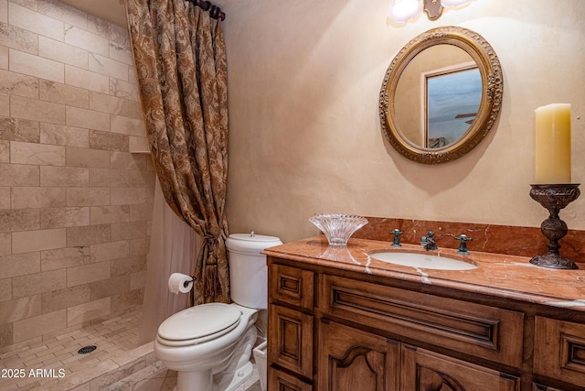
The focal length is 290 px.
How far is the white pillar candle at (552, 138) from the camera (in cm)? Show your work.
Endpoints: (553, 103), (552, 184)
Physical size ≈ 28.2 cm
Size in pixels = sqrt((553 - 552)^2 + (184 - 103)^2) = 81 px
Depth = focal length * physical size / size in pixels = 290 * 28.2 / 81 = 101.0 cm
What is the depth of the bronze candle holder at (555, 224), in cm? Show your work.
Endpoints: (555, 184), (555, 269)
Physical size ≈ 29.7 cm
Size in pixels = 269 - 184 = 85 px
Depth = focal length * physical size / size in pixels = 290 * 29.7 / 85 = 101.3 cm
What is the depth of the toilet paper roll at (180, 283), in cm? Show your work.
Endpoints: (167, 282), (193, 282)
Physical size ≈ 15.6 cm
Size in pixels = 193 - 167 = 26 px
Depth = focal length * physical size / size in pixels = 290 * 15.6 / 26 = 174.0 cm
